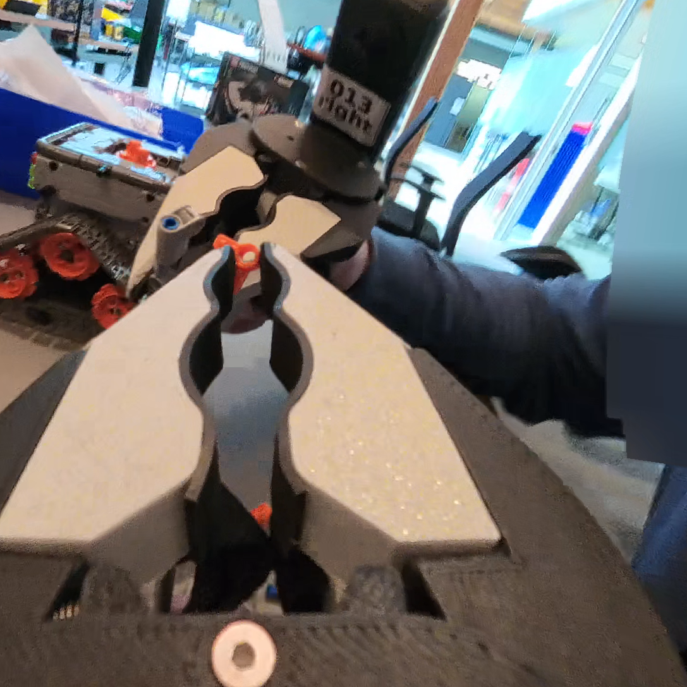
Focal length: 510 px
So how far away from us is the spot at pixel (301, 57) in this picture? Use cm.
About 258.3 centimeters.

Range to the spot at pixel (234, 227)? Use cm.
About 22.6 centimeters.

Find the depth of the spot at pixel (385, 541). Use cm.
About 6.8 centimeters.

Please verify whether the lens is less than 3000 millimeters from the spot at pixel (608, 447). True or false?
True.

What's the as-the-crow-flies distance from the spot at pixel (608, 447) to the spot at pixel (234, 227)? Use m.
About 1.755 meters.

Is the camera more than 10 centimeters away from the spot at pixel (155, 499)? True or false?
False.

